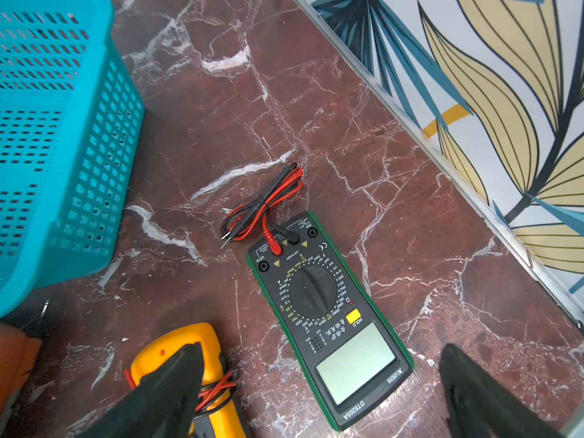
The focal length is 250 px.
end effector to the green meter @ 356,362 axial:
78mm
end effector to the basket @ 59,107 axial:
267mm
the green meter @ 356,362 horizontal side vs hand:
right
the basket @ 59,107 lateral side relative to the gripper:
left
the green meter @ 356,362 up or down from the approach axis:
down
